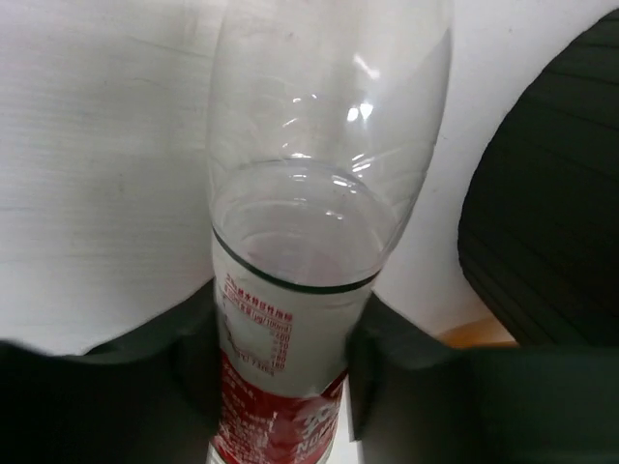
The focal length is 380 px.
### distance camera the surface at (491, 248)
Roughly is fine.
Its depth is about 171 millimetres.

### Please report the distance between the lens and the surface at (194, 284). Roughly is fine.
About 157 millimetres.

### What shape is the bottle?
Tall and rounded, roughly cylindrical

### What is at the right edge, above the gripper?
It is a dark, ridged object with a curved edge.

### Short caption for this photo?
Gripper holding a clear bottle

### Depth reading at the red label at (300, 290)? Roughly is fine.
The depth is 84 millimetres.

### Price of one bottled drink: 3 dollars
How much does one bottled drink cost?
One bottled drink costs 3 dollars.

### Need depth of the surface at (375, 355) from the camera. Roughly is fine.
It's about 73 millimetres away.

